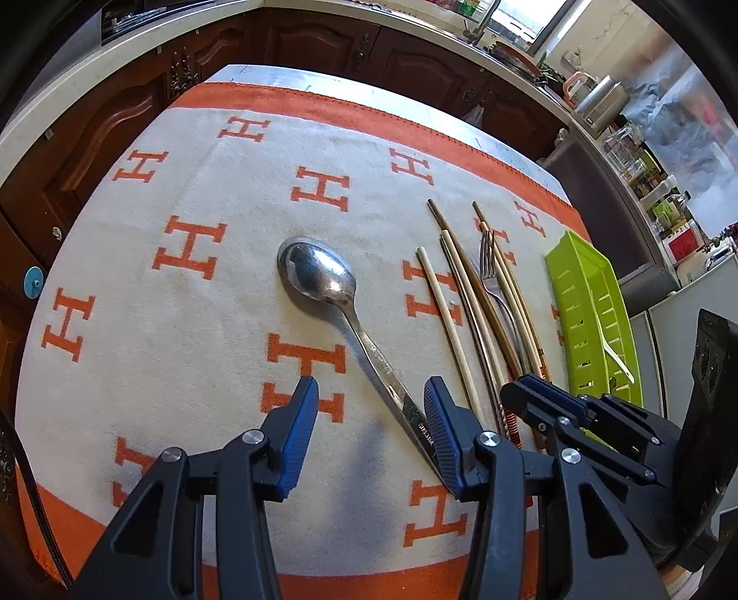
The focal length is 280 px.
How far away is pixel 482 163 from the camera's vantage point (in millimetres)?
326

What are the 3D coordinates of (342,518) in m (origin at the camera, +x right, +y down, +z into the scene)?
(-0.013, 0.113, 0.127)

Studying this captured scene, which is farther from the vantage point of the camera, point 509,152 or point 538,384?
point 509,152

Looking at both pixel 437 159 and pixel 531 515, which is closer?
pixel 531 515

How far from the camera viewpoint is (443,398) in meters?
0.103

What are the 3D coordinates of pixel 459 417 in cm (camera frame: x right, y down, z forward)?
(3.2, 3.6, 9.0)

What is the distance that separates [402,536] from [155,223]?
0.864 ft

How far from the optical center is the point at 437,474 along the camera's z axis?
15.3 centimetres

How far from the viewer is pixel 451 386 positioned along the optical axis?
18.0 cm

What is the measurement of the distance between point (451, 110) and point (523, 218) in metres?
0.704

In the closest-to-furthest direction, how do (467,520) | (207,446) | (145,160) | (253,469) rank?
(253,469)
(207,446)
(467,520)
(145,160)

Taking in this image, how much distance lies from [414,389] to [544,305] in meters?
0.181

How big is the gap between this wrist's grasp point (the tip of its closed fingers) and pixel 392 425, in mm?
44

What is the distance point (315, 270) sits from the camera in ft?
0.553

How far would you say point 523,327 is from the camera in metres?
0.218

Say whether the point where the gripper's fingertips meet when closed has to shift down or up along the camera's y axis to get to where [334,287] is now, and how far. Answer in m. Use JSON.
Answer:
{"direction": "up", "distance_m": 0.050}

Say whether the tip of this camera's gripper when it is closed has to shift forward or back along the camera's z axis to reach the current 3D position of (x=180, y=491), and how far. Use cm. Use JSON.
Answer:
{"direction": "back", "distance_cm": 7.9}

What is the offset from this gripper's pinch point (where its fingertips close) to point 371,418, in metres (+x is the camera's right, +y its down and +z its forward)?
(0.003, 0.026, 0.025)

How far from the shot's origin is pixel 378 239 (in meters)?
0.208

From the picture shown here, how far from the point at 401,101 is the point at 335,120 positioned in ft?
0.553

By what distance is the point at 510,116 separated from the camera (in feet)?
2.329

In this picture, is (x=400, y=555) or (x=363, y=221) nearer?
(x=400, y=555)

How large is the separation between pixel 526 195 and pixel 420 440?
363 millimetres

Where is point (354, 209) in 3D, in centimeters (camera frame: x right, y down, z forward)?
(-1.0, -8.2, 21.3)

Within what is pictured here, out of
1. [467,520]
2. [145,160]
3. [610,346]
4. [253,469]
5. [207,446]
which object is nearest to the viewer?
[253,469]

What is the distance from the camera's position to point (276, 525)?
0.375 ft

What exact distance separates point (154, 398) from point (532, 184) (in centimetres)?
52.5
